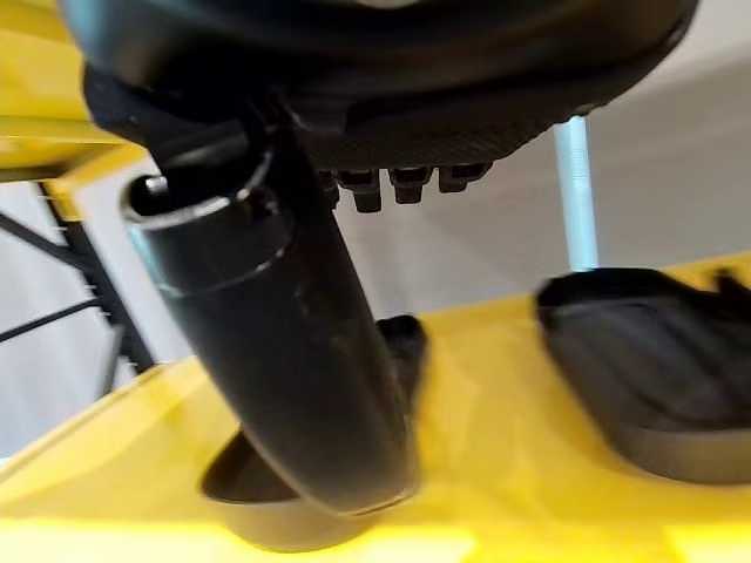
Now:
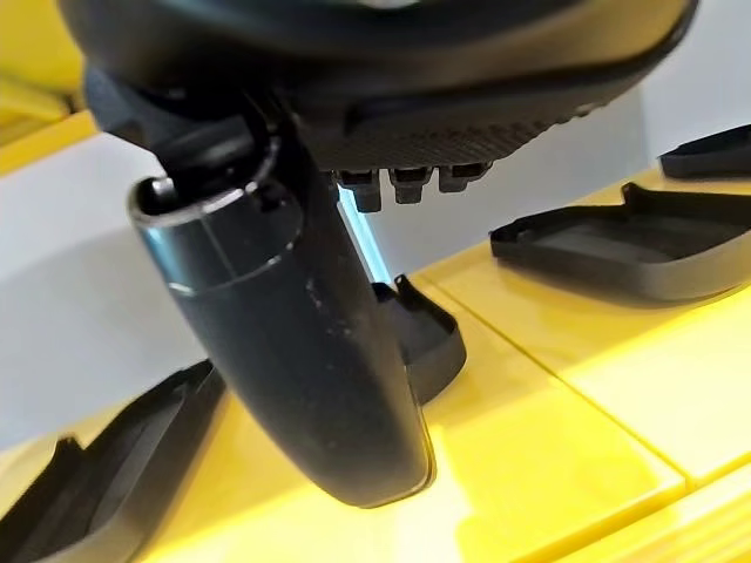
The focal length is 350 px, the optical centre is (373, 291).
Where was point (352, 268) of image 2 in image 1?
on the gripper
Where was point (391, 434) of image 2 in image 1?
on the gripper
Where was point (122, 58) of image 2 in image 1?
on the gripper
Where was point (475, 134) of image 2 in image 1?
on the gripper
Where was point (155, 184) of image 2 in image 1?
on the gripper
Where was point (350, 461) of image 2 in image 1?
on the gripper
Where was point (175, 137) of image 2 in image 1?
on the gripper
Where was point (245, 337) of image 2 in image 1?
on the gripper
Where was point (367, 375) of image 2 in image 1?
on the gripper
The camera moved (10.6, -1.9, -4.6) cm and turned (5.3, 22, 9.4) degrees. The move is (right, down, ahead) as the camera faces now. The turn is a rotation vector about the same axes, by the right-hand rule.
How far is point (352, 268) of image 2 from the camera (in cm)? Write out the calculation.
Same point in image 1: it moves with the camera, so can't triangulate
Depth by eye ≈ 6.9 cm
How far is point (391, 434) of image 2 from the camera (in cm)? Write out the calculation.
Same point in image 1: it moves with the camera, so can't triangulate
Depth by eye ≈ 7.5 cm
